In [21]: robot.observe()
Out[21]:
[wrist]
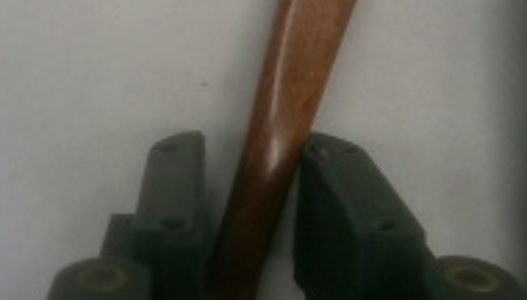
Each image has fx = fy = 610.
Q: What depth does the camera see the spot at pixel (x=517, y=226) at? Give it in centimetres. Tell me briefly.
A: Roughly 11.4 centimeters.
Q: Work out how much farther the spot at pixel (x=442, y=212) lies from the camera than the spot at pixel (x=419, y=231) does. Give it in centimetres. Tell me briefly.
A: Depth difference is 4.1 centimeters.
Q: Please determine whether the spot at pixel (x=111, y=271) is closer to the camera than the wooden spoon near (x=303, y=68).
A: Yes.
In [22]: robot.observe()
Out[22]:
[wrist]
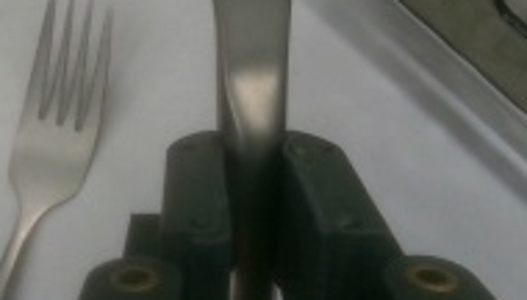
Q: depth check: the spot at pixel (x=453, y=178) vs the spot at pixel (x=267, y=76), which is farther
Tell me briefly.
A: The spot at pixel (x=453, y=178), it's more distant.
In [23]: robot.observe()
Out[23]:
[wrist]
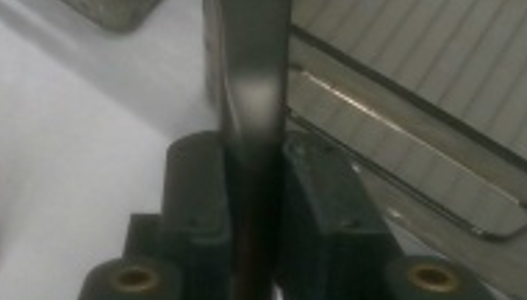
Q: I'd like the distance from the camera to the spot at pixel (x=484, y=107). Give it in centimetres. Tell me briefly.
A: The spot at pixel (x=484, y=107) sits about 25.1 centimeters away.
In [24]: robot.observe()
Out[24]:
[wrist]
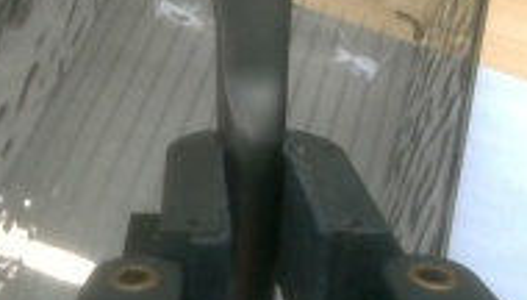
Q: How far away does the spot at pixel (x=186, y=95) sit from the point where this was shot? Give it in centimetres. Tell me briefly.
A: About 26.9 centimeters from the camera.
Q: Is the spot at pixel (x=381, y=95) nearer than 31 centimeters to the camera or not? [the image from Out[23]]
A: Yes.
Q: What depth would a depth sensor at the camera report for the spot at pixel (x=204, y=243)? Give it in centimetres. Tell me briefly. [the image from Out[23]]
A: Depth: 6.3 centimeters.
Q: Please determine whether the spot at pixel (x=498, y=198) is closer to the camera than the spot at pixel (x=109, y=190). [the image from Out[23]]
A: Yes.
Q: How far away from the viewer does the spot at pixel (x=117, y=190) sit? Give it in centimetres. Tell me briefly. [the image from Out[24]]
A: Close to 24.4 centimeters.
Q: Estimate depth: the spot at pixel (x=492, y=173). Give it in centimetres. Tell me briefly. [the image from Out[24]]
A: About 28.0 centimeters from the camera.
